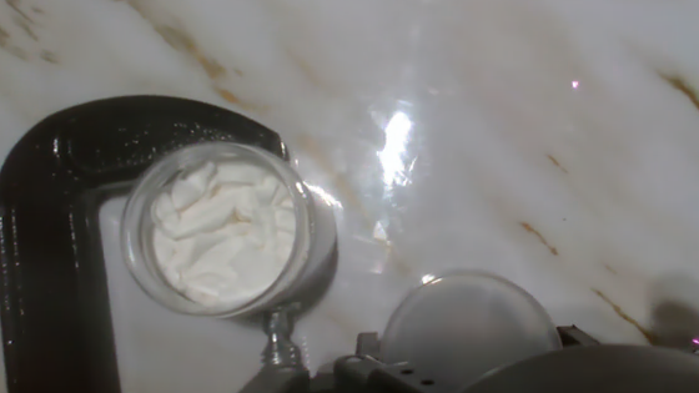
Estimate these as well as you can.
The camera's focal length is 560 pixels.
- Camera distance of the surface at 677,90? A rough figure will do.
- 10 inches
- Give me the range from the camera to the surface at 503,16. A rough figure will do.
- 11 inches
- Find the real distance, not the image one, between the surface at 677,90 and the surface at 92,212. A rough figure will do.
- 11 inches
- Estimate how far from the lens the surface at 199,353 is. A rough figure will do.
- 11 inches
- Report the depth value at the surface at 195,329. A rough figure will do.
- 11 inches
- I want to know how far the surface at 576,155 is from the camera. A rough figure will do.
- 10 inches
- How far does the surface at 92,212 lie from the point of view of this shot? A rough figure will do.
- 11 inches
